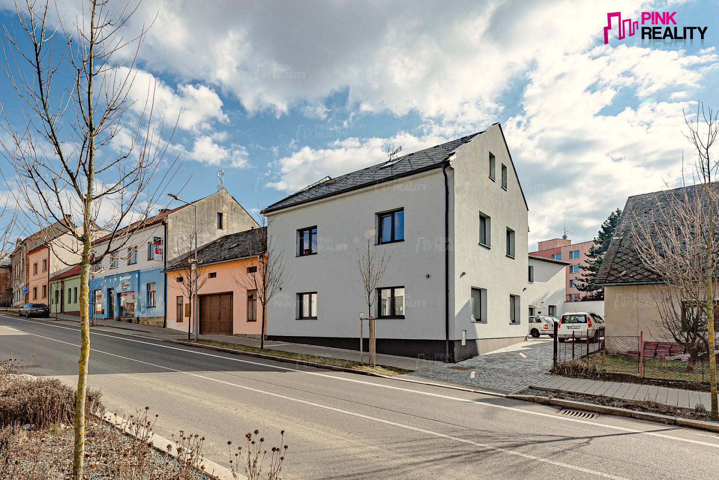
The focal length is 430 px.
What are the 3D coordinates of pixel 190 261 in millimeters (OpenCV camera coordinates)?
(-8328, 1044, 21234)

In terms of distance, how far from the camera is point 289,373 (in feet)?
41.8

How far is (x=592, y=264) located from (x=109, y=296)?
49040mm

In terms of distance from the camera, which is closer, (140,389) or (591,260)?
(140,389)

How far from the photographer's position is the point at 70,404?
638 cm

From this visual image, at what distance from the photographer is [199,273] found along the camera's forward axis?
25.4 metres

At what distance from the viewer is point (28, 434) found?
545 cm

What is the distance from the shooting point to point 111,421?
6320mm

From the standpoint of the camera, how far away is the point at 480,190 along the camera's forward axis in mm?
18844

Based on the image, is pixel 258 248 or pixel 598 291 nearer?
pixel 258 248

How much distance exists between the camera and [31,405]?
6031mm

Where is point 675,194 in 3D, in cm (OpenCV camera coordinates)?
(1445, -210, 1966)

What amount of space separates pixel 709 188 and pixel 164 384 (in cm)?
1255

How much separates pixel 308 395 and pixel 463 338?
319 inches

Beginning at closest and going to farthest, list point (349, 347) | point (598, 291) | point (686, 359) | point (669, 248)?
point (669, 248), point (686, 359), point (349, 347), point (598, 291)

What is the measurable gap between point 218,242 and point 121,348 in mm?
13030

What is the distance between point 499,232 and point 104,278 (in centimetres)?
3194

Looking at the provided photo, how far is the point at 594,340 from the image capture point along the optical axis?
17734mm

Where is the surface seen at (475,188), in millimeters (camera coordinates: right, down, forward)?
(4910, -2188, 18281)

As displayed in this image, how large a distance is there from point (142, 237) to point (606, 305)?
17.2m

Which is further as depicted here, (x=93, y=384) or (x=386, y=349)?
(x=386, y=349)

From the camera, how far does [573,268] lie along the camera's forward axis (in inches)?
2603

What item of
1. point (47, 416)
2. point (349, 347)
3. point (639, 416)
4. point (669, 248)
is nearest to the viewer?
point (47, 416)
